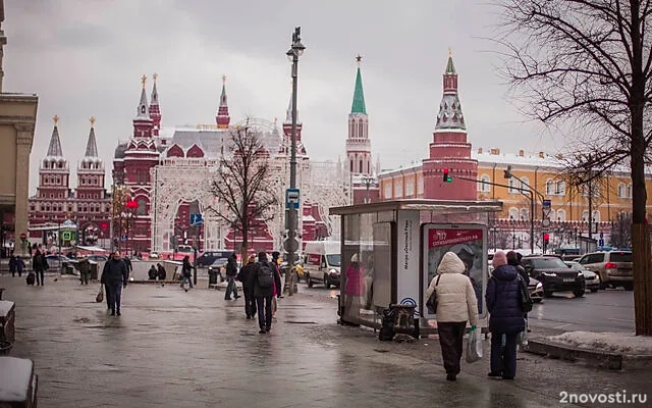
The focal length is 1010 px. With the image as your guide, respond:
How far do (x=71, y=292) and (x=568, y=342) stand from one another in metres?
26.7

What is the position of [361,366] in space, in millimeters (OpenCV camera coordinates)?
(521, 2408, 14961)

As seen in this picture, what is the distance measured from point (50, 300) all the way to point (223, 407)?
22850 millimetres

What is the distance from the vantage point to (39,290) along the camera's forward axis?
40.7 m

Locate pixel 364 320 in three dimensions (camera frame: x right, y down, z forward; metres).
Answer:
(0.80, 2.46, 21.25)

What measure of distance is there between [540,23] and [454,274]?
5322mm

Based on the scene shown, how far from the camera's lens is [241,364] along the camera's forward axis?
15.0m

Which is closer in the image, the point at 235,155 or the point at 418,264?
the point at 418,264

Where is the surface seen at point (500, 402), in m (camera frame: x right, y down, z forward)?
(2.02, 2.29, 11.66)

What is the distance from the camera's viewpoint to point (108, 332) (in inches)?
798

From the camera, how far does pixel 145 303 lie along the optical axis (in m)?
31.5

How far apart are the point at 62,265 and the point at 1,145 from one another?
2687cm

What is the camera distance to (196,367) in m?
14.5

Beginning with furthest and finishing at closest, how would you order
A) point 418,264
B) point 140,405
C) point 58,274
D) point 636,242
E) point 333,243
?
point 58,274 → point 333,243 → point 418,264 → point 636,242 → point 140,405

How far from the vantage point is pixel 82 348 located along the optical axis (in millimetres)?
16922

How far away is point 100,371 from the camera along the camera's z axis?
13.8m

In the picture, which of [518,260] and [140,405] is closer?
[140,405]

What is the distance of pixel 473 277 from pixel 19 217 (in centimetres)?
2909

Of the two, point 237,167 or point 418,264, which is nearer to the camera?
point 418,264

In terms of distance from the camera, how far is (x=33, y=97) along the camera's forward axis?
39.1m

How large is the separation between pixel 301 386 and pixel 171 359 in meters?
3.35

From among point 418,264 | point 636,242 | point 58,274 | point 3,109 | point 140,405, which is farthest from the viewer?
point 58,274

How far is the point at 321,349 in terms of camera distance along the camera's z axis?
57.3ft
